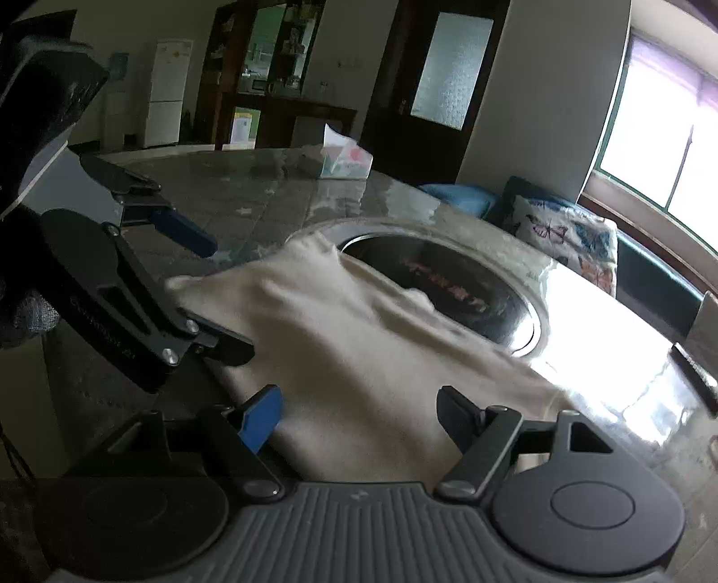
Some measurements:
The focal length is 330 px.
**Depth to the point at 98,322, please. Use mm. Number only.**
93

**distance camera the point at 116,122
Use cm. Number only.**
292.2

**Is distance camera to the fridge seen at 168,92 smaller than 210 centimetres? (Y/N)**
N

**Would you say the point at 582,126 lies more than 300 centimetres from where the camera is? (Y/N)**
N

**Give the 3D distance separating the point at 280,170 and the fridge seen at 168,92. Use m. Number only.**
3.987

